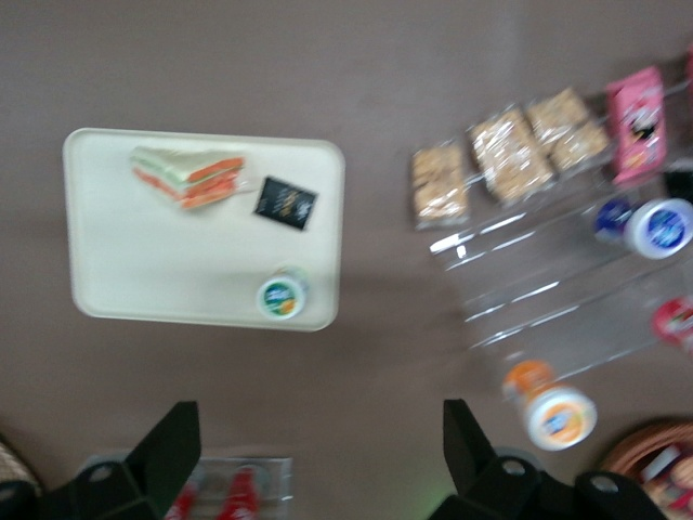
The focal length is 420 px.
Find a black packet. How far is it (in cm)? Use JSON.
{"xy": [285, 203], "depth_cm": 55.1}
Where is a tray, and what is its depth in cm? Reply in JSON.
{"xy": [153, 260], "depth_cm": 59.8}
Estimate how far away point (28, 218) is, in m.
0.589
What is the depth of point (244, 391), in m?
0.634
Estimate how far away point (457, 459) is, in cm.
11.9
